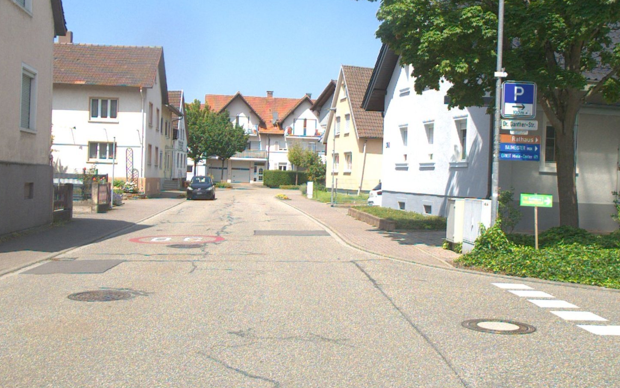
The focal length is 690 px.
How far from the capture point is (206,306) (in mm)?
8187

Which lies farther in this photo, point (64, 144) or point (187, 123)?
point (187, 123)

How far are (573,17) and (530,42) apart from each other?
5.39 metres

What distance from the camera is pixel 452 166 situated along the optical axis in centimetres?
2275

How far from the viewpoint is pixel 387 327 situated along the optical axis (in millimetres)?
7299

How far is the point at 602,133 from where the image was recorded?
21263 mm

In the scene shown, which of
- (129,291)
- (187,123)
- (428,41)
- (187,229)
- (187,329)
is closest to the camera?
(187,329)

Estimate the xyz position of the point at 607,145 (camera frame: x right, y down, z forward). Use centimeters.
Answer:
(903, -140, 2132)

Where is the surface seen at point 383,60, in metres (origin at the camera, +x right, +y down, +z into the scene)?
(2.90, -4.98, 27.20)

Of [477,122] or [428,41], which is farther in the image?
[477,122]

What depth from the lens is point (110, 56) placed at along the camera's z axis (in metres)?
42.7

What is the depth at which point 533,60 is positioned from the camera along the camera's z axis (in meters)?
15.1

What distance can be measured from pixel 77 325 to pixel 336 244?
9696 mm

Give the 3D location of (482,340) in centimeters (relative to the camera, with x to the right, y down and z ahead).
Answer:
(165, 134, 672)

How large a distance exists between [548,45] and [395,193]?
40.9 ft

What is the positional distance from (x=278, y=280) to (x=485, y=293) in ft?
9.72

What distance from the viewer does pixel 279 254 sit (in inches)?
555

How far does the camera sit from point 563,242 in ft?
46.1

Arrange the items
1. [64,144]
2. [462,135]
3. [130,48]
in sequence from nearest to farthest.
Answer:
[462,135], [64,144], [130,48]

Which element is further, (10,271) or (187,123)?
(187,123)

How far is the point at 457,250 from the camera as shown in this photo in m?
14.7

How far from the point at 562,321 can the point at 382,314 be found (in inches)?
78.2

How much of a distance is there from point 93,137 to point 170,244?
26.5 meters
